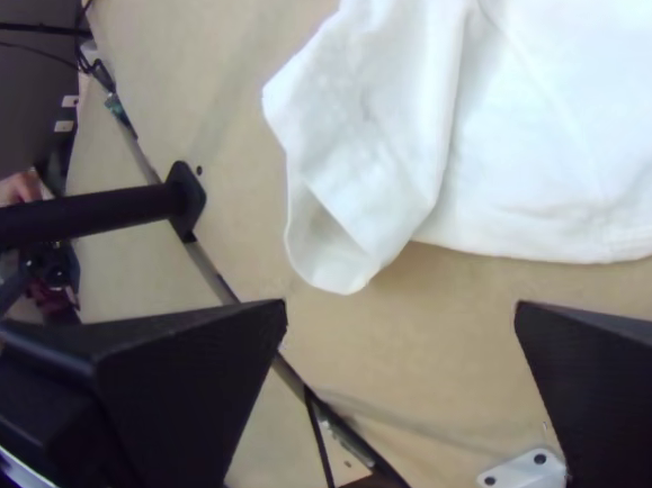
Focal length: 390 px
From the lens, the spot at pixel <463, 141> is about 6.3 inches away.
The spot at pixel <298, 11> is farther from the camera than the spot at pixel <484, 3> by 2.3 inches.
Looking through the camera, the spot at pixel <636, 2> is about 4.2 inches away.
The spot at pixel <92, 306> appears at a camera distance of 20.0 inches.
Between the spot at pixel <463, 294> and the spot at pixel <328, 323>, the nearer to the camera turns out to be the spot at pixel <463, 294>.
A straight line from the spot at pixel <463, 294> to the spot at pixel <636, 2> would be 6.9 inches long.
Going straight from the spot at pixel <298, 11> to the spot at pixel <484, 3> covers 4.5 inches.
